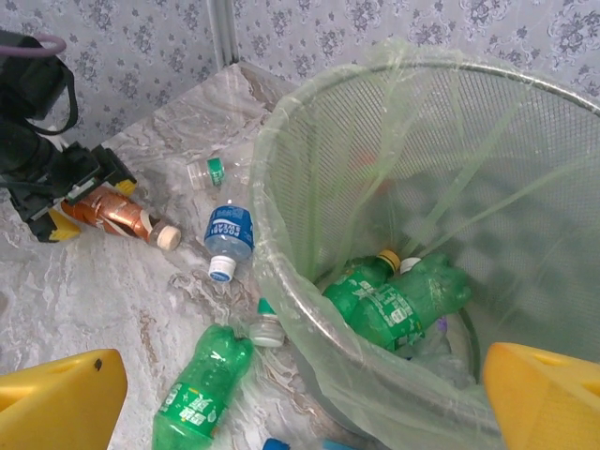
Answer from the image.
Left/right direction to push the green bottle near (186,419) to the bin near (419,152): right.
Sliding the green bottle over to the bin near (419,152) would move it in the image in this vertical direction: up.
